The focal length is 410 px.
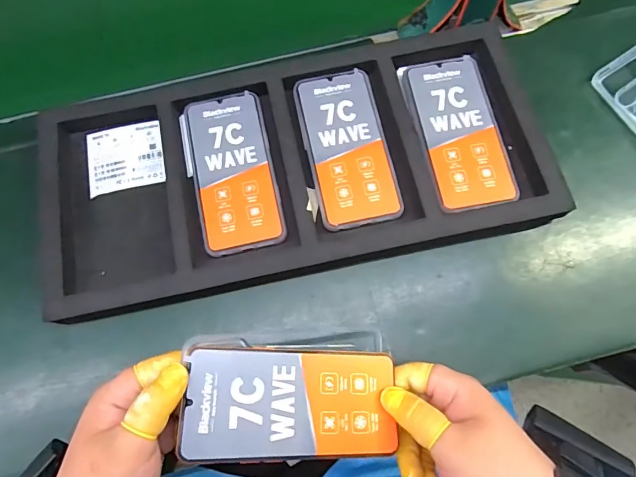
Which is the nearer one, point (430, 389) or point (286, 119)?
point (430, 389)

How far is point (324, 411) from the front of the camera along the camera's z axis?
11.99 inches

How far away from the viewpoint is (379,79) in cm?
42.6

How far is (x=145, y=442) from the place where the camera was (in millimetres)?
257

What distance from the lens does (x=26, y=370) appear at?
1.202 ft

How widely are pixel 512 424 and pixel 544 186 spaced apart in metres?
0.22

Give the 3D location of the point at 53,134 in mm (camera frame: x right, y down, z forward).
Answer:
(-272, -107, 413)

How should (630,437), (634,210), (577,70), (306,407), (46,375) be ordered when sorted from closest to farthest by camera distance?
1. (306,407)
2. (46,375)
3. (634,210)
4. (577,70)
5. (630,437)

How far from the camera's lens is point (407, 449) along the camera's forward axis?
32.2cm

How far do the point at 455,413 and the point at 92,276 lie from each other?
0.34 m

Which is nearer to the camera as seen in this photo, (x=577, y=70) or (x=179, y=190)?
(x=179, y=190)

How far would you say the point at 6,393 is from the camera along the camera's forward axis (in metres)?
0.36

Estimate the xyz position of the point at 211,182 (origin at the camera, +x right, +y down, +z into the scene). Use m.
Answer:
(-0.105, -0.056, 0.401)

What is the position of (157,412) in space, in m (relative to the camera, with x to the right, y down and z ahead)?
(-0.105, 0.113, 0.263)

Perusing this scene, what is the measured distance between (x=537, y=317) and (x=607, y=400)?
93.2 cm

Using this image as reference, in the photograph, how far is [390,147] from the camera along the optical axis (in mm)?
407

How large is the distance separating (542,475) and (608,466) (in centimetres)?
6.7

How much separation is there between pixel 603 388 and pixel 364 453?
3.501 ft

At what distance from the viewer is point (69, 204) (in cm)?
40.4

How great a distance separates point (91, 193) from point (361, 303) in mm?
293

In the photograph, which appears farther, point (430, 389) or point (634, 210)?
point (634, 210)

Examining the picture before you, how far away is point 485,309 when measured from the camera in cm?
38.0

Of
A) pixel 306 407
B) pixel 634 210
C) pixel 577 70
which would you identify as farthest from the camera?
pixel 577 70
